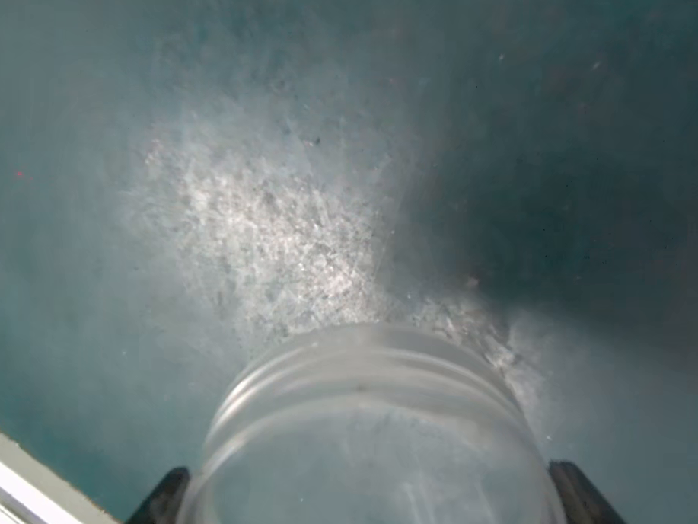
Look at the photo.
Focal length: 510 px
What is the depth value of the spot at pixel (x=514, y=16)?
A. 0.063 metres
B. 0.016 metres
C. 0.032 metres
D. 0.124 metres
D

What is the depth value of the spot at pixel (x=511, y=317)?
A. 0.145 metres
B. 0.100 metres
A

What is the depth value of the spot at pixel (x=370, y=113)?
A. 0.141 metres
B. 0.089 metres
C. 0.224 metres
A

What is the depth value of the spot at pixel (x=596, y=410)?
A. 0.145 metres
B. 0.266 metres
A

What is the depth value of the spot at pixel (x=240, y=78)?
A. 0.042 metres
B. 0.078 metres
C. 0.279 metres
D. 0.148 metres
D

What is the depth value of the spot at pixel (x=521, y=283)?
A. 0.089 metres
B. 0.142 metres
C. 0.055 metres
B

